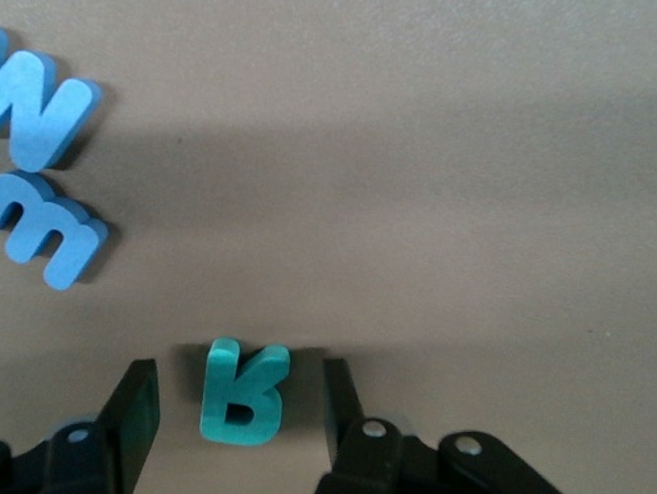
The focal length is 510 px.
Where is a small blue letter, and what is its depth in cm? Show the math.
Position in the image: (242, 406)
Endpoints: (204, 388), (280, 398)
Size in the image = sqrt((280 - 204)^2 + (398 - 388)^2) = 77 px
Physical size ≈ 2.4 cm
Distance = focal length * physical size / size in the image = 510 * 2.4 / 77 = 15.9 cm
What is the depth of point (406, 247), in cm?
15.2
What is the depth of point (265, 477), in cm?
17.6
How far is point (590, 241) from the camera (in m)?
0.148
